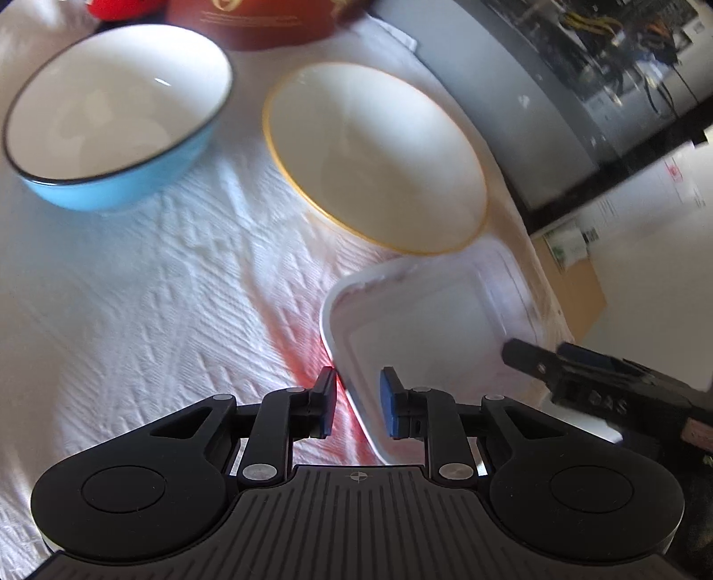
Question: Compute the depth of the translucent rectangular plastic container at (424, 326) in camera coordinates.
A: 12.7 cm B: 21.4 cm
Answer: B

Question: Does the camera see the spot at (529, 105) at a greater distance than the spot at (275, 432)?
A: No B: Yes
Answer: B

Question: In terms of distance to the camera, which is greater: the spot at (231, 43) or the spot at (80, 412)?
A: the spot at (231, 43) B: the spot at (80, 412)
Answer: A

Question: Kindly provide the distance between the yellow-rimmed white bowl at (379, 151) and the translucent rectangular plastic container at (424, 326).
A: 6.7 cm B: 13.5 cm
Answer: B

Question: Tell me: the spot at (136, 330) or the spot at (482, 293), which is nearer the camera?
A: the spot at (482, 293) B: the spot at (136, 330)
Answer: B

Question: If I'm looking through this camera, how far away is the yellow-rimmed white bowl at (379, 151)?
A: 12.0 cm B: 24.0 cm
Answer: B

Question: What is the distance between the camera and the spot at (525, 62)?
A: 63.2 cm B: 37.3 cm C: 13.0 cm D: 22.0 cm
Answer: D

Question: How far do you reckon the spot at (231, 43) is from the spot at (136, 330)?
A: 26.3 cm B: 17.3 cm C: 11.4 cm
Answer: A

